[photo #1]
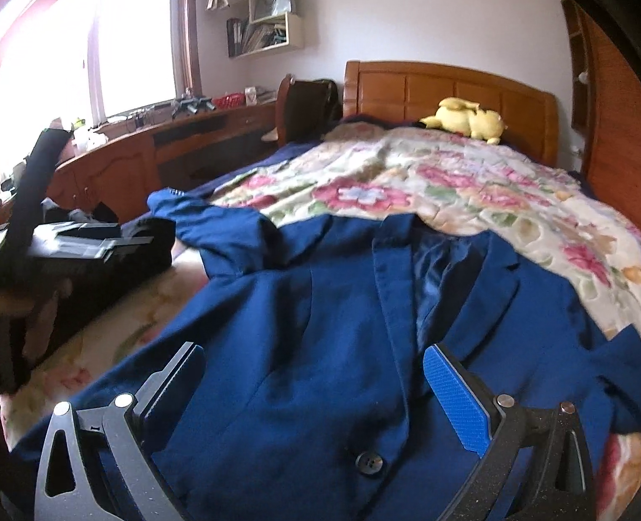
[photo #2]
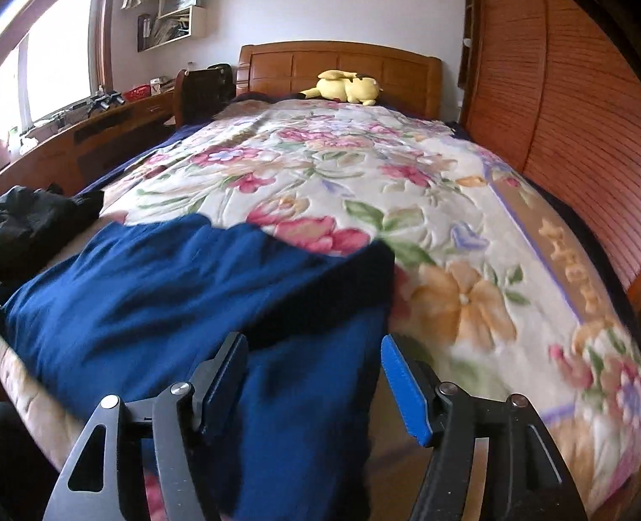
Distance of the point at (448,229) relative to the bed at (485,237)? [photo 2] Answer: 0.076m.
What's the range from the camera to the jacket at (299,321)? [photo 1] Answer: 0.256m.
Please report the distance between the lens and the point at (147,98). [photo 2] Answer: 1.188m.
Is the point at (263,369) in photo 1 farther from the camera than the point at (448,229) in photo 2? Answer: No.
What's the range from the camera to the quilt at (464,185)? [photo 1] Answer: 0.643m.
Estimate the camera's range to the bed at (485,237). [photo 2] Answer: 0.399m.
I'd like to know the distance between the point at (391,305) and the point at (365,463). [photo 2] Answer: 0.161m.
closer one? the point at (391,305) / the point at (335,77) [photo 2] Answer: The point at (391,305).
